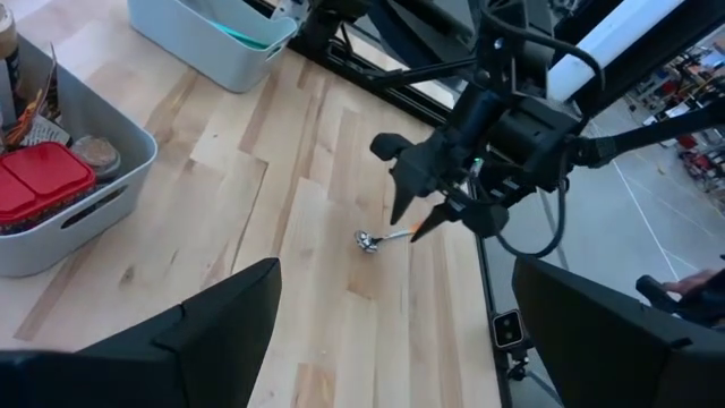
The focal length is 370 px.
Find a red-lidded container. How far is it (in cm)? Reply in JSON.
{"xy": [47, 179], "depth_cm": 25.2}
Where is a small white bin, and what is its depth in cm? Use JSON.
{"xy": [175, 23], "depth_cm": 45.7}
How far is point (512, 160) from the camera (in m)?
0.378
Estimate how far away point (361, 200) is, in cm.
53.5
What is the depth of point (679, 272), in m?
3.307
